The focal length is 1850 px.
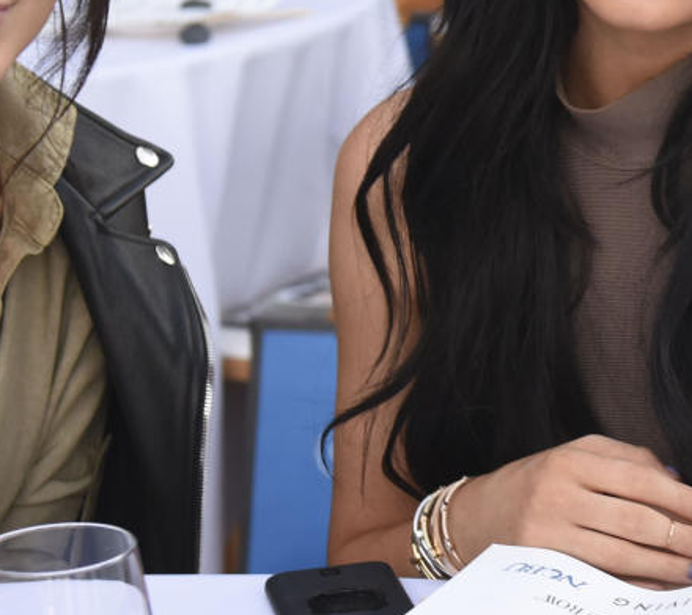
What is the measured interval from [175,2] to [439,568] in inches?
63.7

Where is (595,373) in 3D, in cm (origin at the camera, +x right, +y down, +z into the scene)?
(23, 6, 175)

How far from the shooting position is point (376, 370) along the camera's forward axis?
1753 millimetres

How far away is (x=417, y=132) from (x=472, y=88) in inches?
2.8

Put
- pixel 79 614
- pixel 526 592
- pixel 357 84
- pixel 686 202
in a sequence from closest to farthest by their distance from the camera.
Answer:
1. pixel 79 614
2. pixel 526 592
3. pixel 686 202
4. pixel 357 84

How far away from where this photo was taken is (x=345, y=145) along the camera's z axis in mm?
1830

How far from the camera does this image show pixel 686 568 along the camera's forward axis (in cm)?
136

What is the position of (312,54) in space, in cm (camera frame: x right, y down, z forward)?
(-5, -40, 289)

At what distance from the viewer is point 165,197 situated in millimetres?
2643

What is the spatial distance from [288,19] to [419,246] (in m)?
1.24

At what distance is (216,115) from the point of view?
273cm

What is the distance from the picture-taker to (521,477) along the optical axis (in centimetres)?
148

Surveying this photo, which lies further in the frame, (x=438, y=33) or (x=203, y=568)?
(x=203, y=568)

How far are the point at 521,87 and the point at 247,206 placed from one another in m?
1.21

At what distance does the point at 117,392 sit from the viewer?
5.93ft

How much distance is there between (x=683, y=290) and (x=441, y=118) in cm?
29

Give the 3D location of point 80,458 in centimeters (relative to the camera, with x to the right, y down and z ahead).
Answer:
(-26, 15, 185)

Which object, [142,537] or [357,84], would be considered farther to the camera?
[357,84]

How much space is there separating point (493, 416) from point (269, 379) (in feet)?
1.27

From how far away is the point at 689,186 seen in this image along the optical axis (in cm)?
171

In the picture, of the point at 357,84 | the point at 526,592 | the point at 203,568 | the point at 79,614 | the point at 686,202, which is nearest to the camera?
the point at 79,614

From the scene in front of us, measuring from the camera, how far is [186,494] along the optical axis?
1.85 meters

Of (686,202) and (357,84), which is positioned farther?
(357,84)
